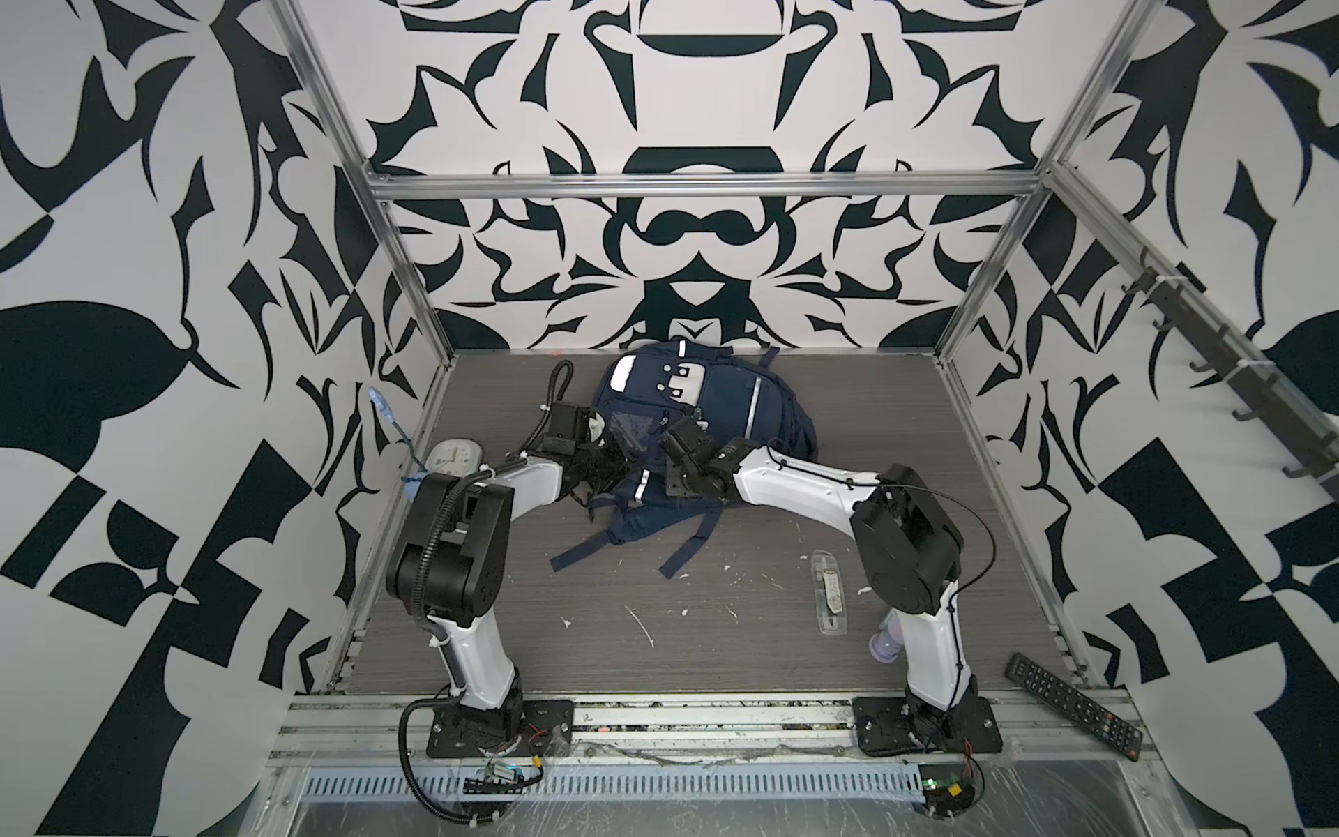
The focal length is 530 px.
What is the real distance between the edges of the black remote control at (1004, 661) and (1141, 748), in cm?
18.6
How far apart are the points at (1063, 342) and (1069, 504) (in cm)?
28.0
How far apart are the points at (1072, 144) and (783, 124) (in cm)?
48.5
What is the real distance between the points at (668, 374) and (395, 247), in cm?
59.0
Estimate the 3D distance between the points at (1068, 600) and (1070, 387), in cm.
36.7
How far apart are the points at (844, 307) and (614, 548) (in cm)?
74.4
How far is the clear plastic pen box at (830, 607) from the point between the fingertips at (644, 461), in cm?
39.9
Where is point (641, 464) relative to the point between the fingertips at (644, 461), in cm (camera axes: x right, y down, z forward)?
-0.3, 0.3, -2.1
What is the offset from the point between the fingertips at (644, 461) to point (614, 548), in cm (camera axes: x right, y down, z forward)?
-5.0, 14.9, -4.6
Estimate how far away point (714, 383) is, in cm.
107.7
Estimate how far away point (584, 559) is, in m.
0.921
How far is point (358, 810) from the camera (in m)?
0.695
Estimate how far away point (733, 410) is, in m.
1.035
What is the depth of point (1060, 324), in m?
0.925
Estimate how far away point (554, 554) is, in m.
0.920
